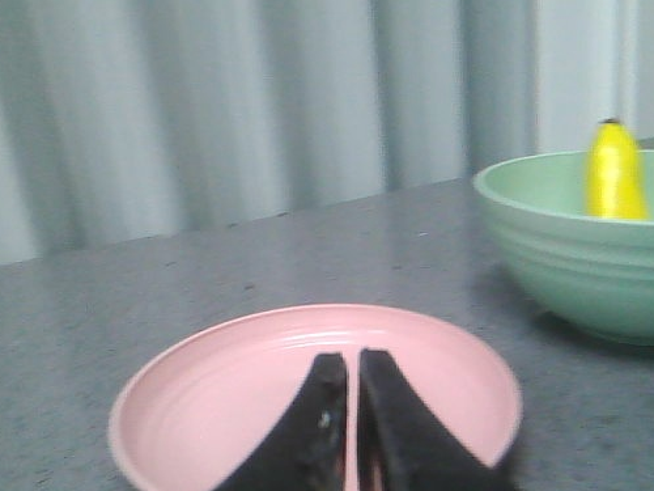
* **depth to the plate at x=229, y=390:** 37 cm.
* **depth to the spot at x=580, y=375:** 38 cm.
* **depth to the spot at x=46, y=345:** 46 cm.
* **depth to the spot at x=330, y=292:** 52 cm.
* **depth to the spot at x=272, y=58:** 72 cm.
